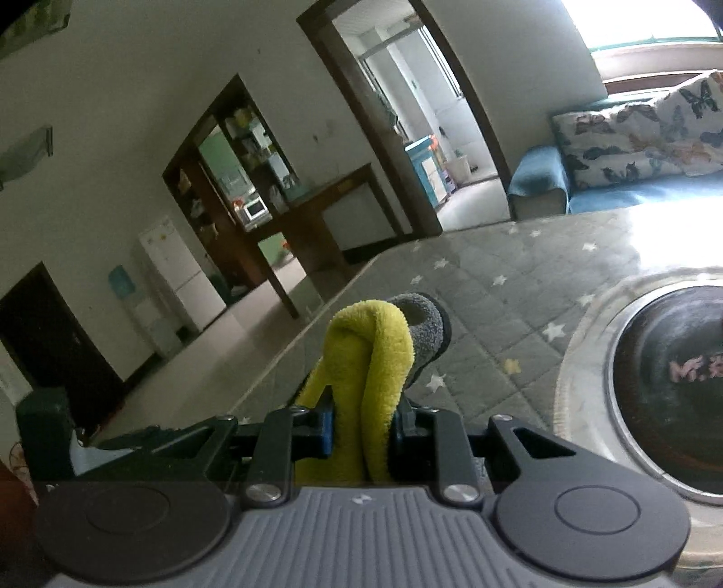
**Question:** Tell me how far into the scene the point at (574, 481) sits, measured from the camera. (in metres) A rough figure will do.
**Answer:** 0.05 metres

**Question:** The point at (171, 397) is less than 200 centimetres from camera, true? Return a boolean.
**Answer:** false

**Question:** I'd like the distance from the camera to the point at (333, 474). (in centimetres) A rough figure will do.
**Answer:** 10 centimetres

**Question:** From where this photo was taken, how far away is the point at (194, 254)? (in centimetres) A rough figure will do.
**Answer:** 393 centimetres

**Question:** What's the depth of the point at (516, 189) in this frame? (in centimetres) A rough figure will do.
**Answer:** 107 centimetres

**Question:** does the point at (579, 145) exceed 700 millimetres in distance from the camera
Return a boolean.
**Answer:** true

